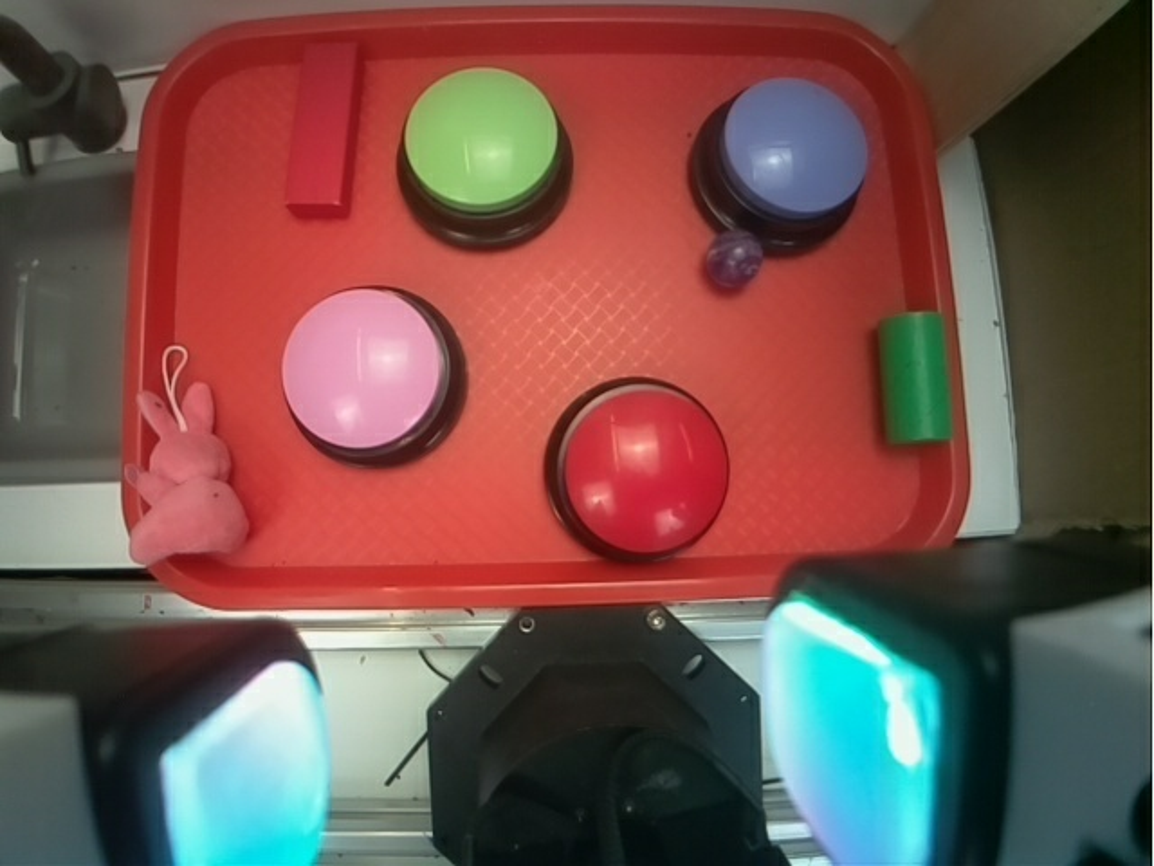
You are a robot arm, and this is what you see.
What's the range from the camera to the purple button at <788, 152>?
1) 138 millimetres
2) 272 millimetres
2)
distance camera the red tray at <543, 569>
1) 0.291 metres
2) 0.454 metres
1)
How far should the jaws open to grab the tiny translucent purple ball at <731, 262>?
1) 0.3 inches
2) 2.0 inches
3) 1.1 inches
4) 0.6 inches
3)
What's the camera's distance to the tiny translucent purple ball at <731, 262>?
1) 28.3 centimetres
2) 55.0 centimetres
1)
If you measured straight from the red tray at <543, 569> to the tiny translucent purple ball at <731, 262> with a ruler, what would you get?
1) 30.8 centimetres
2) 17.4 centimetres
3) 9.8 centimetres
2)
